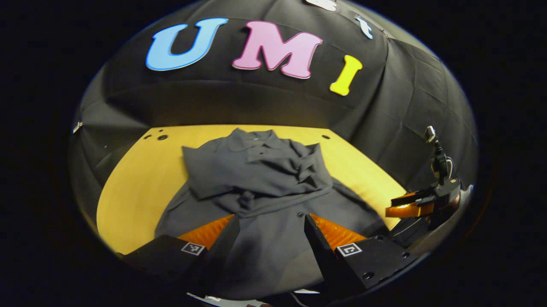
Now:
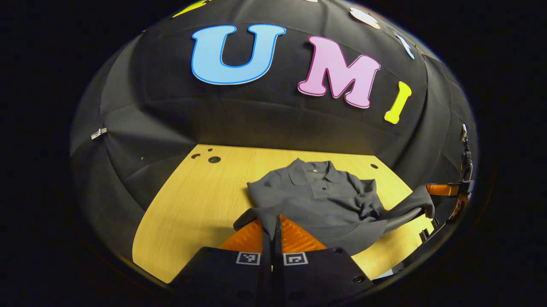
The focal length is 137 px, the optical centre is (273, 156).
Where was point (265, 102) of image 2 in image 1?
[204, 80]
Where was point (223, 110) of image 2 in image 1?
[171, 91]
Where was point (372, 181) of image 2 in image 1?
[316, 145]
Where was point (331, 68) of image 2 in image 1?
[266, 45]
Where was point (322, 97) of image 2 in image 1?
[258, 71]
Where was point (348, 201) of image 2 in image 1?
[282, 162]
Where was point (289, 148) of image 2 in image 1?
[235, 123]
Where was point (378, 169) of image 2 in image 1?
[330, 139]
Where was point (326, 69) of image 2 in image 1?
[261, 46]
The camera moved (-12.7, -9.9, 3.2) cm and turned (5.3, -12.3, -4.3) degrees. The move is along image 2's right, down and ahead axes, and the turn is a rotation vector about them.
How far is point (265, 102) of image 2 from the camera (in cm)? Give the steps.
In image 1: (204, 80)
Lens distortion: too large to triangulate
Estimated depth ≈ 47.8 cm
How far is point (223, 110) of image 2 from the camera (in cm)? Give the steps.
In image 1: (171, 91)
Lens distortion: too large to triangulate
Estimated depth ≈ 48.9 cm
